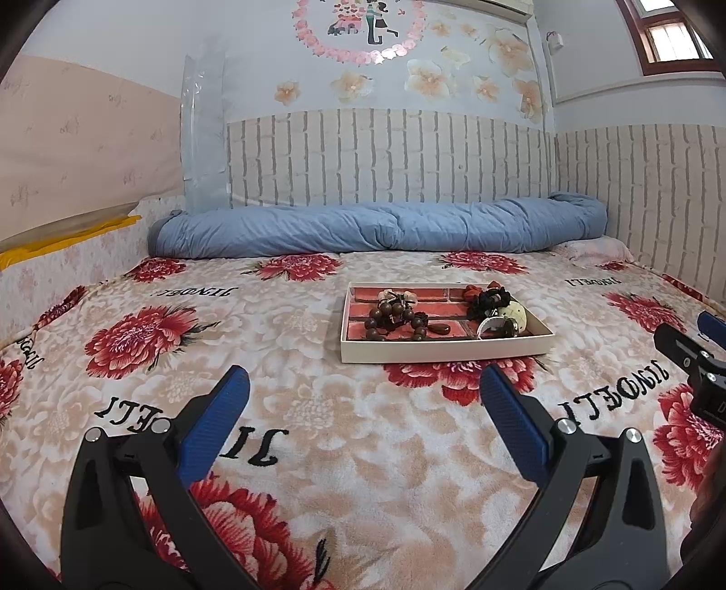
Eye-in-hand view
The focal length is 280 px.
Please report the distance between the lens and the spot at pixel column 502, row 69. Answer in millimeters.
1067 mm
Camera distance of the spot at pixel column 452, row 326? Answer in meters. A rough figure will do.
0.47 m
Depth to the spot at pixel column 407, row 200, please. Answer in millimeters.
1345 mm
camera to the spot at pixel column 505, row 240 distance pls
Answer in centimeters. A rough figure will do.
95 cm
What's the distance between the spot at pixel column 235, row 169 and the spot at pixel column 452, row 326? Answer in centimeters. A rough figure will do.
130 cm
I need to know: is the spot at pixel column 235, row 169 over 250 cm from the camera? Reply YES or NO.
NO
